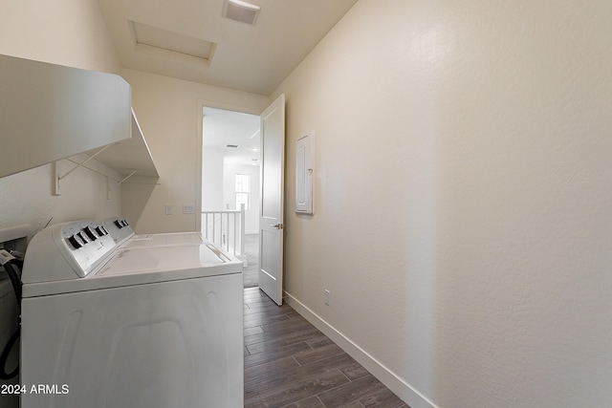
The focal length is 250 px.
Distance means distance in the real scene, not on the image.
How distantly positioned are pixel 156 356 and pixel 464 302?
4.11ft

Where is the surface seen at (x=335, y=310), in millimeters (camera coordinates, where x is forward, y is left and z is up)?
(2062, -237, -862)

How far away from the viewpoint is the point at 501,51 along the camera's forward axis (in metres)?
1.02

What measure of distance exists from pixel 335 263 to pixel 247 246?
5173 mm

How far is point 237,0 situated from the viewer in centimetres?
179

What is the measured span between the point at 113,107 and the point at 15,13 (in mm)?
729

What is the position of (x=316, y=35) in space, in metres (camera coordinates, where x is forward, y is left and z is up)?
(2.20, -0.09, 1.46)

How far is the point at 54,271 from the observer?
0.76 meters

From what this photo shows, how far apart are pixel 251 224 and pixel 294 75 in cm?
747

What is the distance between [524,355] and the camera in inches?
37.1

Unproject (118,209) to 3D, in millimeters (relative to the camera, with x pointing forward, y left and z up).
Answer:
(2564, 1897, -58)

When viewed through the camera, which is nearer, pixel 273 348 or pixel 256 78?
pixel 273 348

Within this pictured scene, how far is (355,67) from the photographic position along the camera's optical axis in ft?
6.06

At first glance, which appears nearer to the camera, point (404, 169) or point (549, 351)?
point (549, 351)

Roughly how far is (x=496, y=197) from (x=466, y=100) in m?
0.46

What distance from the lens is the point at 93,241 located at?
1.04 meters

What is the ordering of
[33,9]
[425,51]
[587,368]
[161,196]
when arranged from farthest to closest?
[161,196] → [425,51] → [33,9] → [587,368]

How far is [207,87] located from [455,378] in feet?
11.3

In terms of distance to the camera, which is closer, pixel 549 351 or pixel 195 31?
pixel 549 351

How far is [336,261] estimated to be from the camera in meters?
2.05

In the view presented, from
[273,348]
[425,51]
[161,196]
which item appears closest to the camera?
[425,51]

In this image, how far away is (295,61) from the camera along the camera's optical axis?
259 cm

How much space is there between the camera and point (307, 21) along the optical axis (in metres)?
2.02
